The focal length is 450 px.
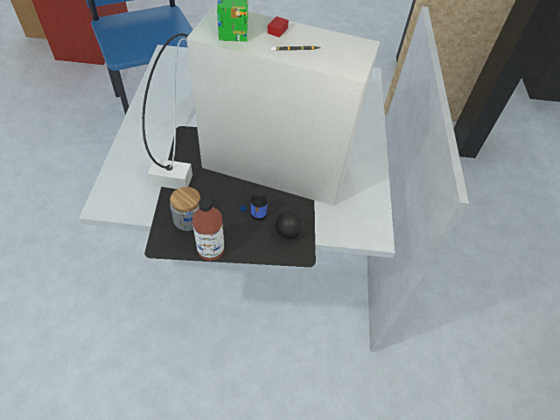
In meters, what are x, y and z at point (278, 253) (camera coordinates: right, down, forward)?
(-0.003, 0.113, 1.170)

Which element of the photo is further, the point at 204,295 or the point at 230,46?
the point at 204,295

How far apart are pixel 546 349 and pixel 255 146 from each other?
4.745 feet

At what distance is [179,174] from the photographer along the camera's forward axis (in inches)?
49.04

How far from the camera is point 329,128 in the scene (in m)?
1.06

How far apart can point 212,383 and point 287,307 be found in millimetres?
410

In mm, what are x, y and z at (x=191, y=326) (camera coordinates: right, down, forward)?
(-345, 454, 1747)

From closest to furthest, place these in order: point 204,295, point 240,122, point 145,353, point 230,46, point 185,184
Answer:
1. point 230,46
2. point 240,122
3. point 185,184
4. point 145,353
5. point 204,295

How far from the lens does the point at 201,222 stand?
1031mm

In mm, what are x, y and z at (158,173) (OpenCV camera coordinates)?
(-335, -100, 1243)

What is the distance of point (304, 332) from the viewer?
175.7cm

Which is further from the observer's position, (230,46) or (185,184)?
(185,184)

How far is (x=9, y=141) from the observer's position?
2285 millimetres

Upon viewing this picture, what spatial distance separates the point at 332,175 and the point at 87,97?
6.183ft

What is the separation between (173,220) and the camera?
118.6 centimetres

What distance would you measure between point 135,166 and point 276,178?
0.42 meters

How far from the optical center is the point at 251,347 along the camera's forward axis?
5.610 ft

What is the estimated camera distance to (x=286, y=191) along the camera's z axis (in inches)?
50.91

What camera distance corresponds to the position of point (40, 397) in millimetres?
1561

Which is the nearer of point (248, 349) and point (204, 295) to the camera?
point (248, 349)

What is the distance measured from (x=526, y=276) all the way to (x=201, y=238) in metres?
1.57

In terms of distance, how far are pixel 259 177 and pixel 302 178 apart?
5.16 inches

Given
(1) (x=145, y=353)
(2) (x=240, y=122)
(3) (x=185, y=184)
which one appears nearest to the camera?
(2) (x=240, y=122)
